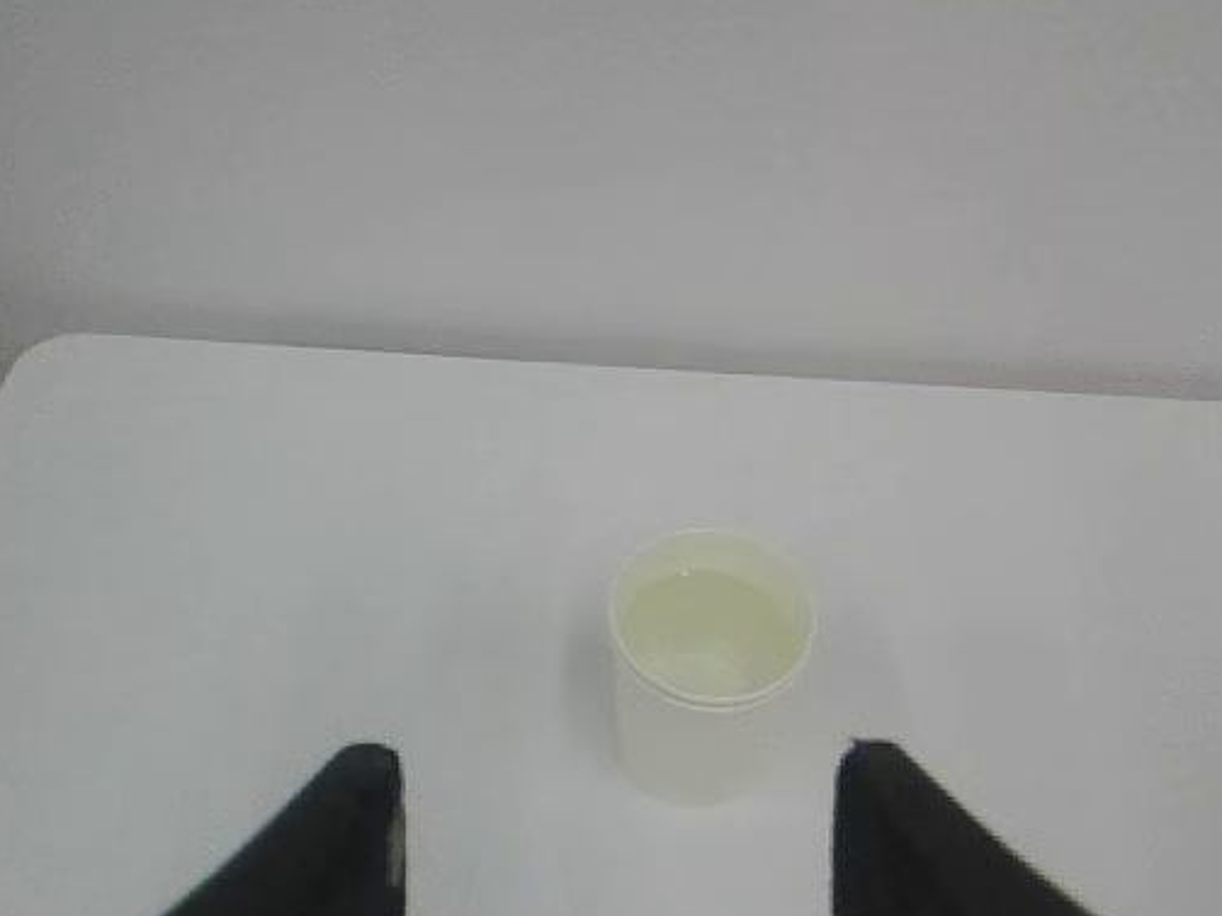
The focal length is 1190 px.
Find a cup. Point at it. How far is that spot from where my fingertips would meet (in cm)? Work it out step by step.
Where the fingertips would meet: at (620, 832), depth ≈ 12.0 cm
Cup: at (713, 666), depth ≈ 45.9 cm
Ahead = object depth - fingertip depth = 45.9 - 12.0 = 33.9 cm
Right of the fingertips ≈ 4.2 cm
Down from the fingertips ≈ 2.6 cm
Distance = √(ahead² + right² + down²) = √(33.9² + 4.2² + 2.6²) = 34.3 cm
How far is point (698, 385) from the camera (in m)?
0.63
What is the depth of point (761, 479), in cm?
57.9
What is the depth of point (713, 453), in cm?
59.1
